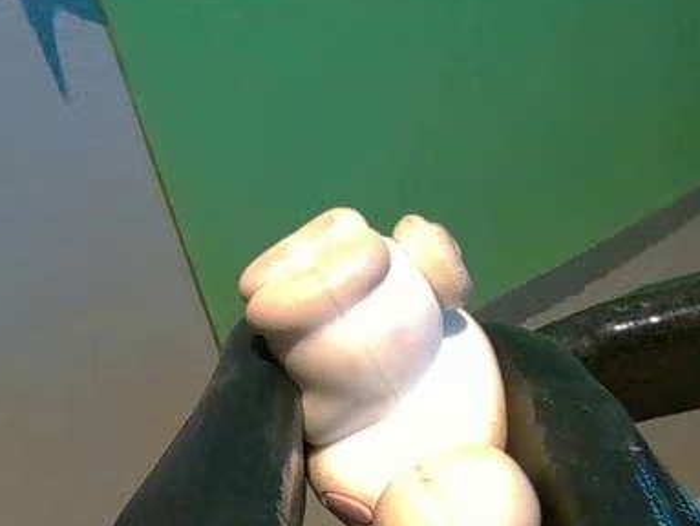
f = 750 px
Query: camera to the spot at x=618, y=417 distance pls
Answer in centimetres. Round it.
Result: 8
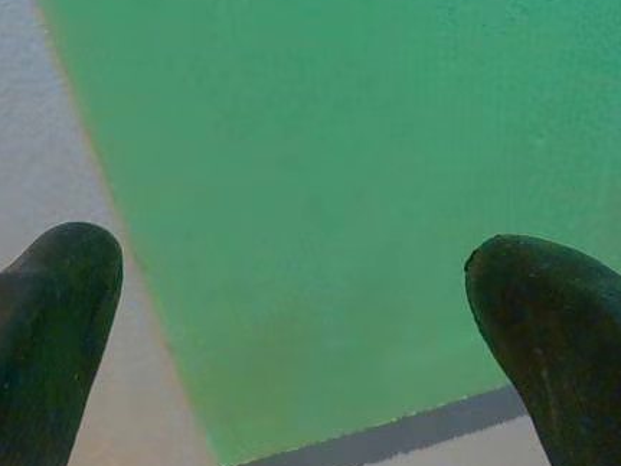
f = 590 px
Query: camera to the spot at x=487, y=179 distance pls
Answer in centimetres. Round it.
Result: 22
